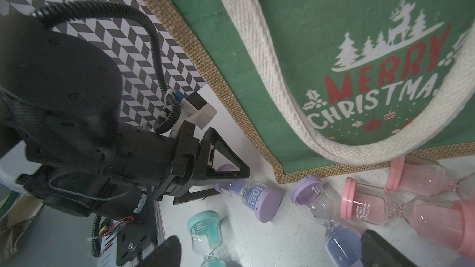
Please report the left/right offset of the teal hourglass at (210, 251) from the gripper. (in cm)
Left: 6.6 centimeters
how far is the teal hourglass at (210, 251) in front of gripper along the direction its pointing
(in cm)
Around 8.5 centimeters
